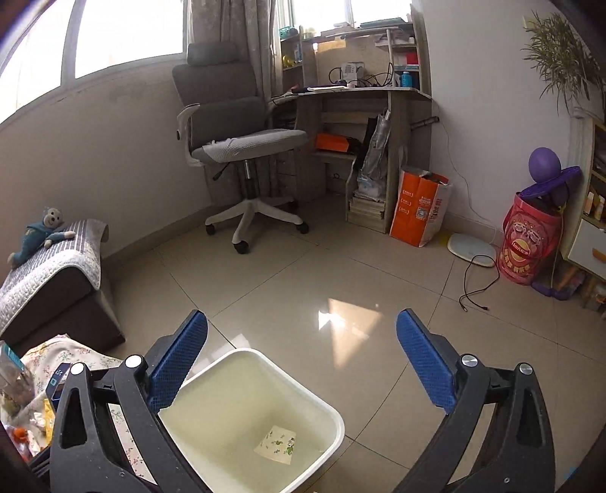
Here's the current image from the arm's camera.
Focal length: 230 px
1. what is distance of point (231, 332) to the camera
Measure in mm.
~689 millimeters
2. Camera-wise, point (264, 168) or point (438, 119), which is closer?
Point (438, 119)
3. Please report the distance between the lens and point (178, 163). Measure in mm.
~1142 millimeters
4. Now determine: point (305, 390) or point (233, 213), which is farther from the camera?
Point (233, 213)
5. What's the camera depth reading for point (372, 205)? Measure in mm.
~1127 millimeters
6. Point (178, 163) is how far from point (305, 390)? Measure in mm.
~1313 millimeters
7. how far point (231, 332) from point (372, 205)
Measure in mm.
~866 millimeters
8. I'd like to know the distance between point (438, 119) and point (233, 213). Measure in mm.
~1196 millimeters
